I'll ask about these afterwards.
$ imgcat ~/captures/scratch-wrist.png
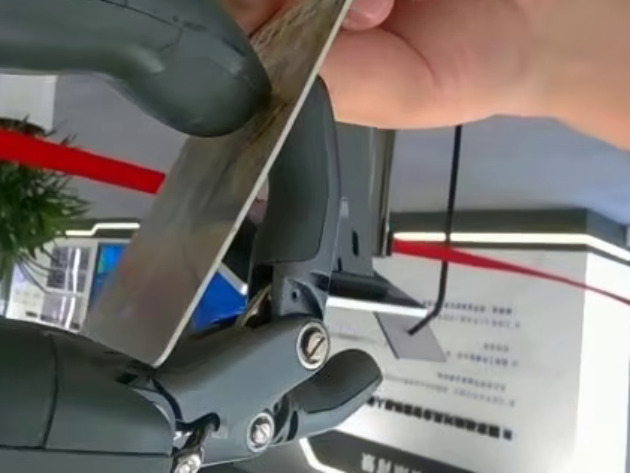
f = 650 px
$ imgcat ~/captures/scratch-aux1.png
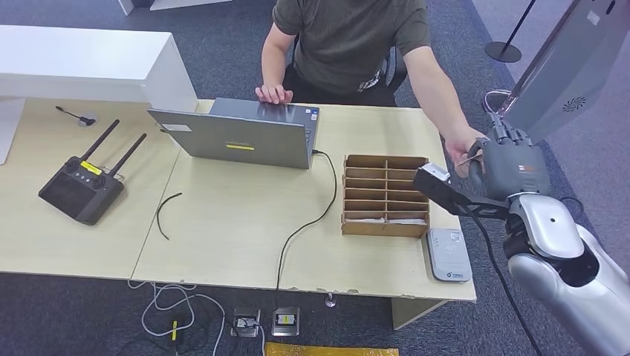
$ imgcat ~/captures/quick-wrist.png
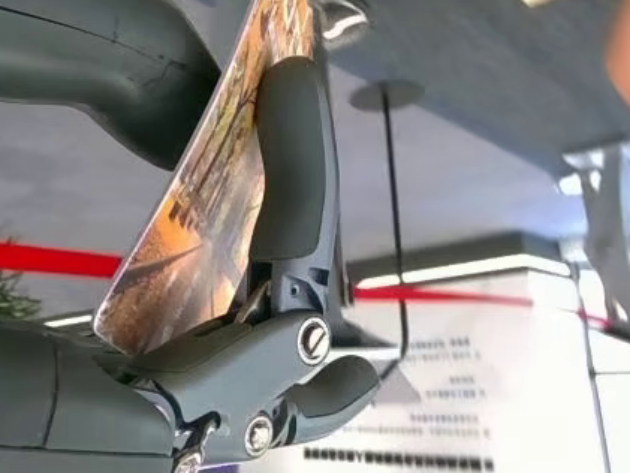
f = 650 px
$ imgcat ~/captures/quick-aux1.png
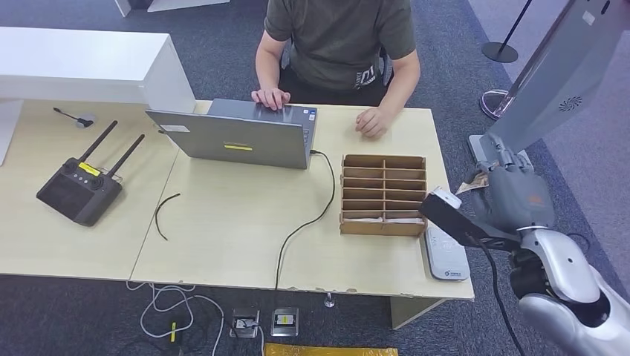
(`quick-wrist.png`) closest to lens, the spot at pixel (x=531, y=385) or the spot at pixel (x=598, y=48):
spot at pixel (x=598, y=48)
